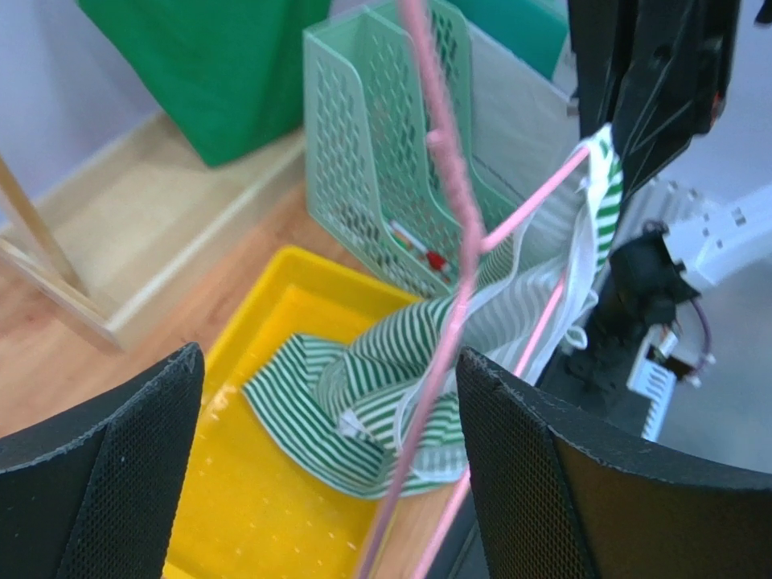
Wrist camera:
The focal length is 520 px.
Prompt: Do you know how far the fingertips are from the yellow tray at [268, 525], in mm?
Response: 441

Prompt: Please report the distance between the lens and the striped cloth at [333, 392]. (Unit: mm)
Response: 560

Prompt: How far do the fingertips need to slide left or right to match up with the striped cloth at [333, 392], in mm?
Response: 1 to the right

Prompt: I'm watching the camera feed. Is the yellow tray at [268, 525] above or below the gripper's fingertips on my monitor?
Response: below

